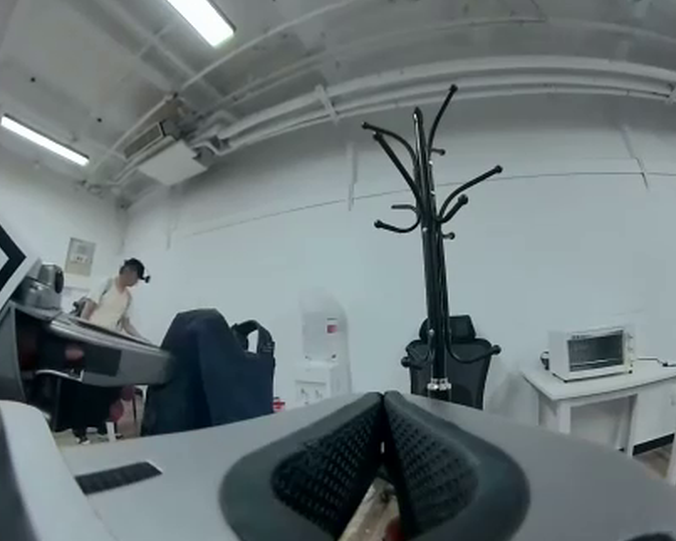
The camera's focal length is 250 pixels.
From the lens, the spot at pixel (500, 196) is about 5.5 feet away.
The image puts the coat stand at (430, 253) at a depth of 2.0 feet.
From the viewpoint of this photo, the spot at pixel (374, 237) is 6.7 feet away.
From where the picture was taken, the spot at pixel (311, 277) is about 7.3 feet away.
The spot at pixel (208, 267) sits 9.3 feet from the camera.
The distance between the lens and the spot at pixel (480, 253) is 5.5 feet.
Relative to the camera, the spot at pixel (259, 173) sits at a depth of 9.1 feet.
The estimated depth of the spot at pixel (440, 248) from the camera is 2.0 feet.
